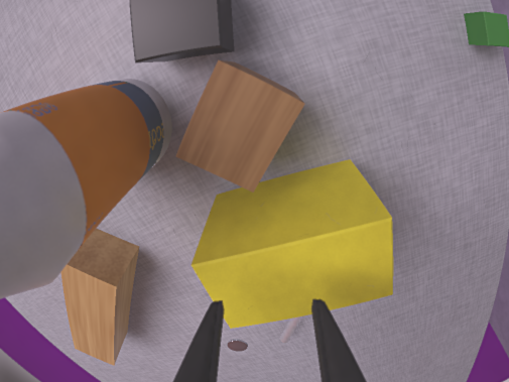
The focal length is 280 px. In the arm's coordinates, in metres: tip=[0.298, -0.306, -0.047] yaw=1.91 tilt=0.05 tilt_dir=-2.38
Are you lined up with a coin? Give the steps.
Coin: pixel (237, 345)
Spot straight below the gripper: (268, 267)
Gap right in the image ≈ -0.036 m
Gap up in the image ≈ -0.174 m
Image right, in the arm's axes = (cos(yaw), sin(yaw)) = (cos(1.91), sin(1.91)) = (-0.333, 0.943)
Image up, in the arm's axes = (-sin(yaw), cos(yaw)) = (-0.943, -0.333)
Move = gap right · image right + gap up · image up = -0.036 · (-0.333, 0.943) + (-0.174) · (-0.943, -0.333) = (0.176, 0.024) m
New position = tip + move = (0.298, -0.306) + (0.176, 0.024) = (0.474, -0.282) m
Length of the move = √(0.176² + 0.024²) = 0.178 m
Lined up (within 0.02 m)? 0.178 ≥ 0.02, so no
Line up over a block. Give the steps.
Block: pixel (296, 246)
Spot straight below the gripper: (268, 267)
Gap right in the image ≈ 0.012 m
Gap up in the image ≈ 0.012 m
Image right, in the arm's axes = (cos(yaw), sin(yaw)) = (cos(1.91), sin(1.91)) = (-0.333, 0.943)
Image up, in the arm's axes = (-sin(yaw), cos(yaw)) = (-0.943, -0.333)
Move = gap right · image right + gap up · image up = 0.012 · (-0.333, 0.943) + 0.012 · (-0.943, -0.333) = (-0.015, 0.007) m
New position = tip + move = (0.298, -0.306) + (-0.015, 0.007) = (0.283, -0.299) m
Length of the move = √((-0.015)² + 0.007²) = 0.017 m
Lined up to begin with (within 0.02 m)? 0.017 < 0.02, so yes
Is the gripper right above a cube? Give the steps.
Cube: pixel (487, 29)
Spot straight below the gripper: (268, 267)
Gap right in the image ≈ 0.128 m
Gap up in the image ≈ 0.122 m
Image right, in the arm's axes = (cos(yaw), sin(yaw)) = (cos(1.91), sin(1.91)) = (-0.333, 0.943)
Image up, in the arm's axes = (-sin(yaw), cos(yaw)) = (-0.943, -0.333)
Move = gap right · image right + gap up · image up = 0.128 · (-0.333, 0.943) + 0.122 · (-0.943, -0.333) = (-0.158, 0.080) m
New position = tip + move = (0.298, -0.306) + (-0.158, 0.080) = (0.140, -0.226) m
Length of the move = √((-0.158)² + 0.080²) = 0.177 m
Lined up (within 0.02 m)? 0.177 ≥ 0.02, so no
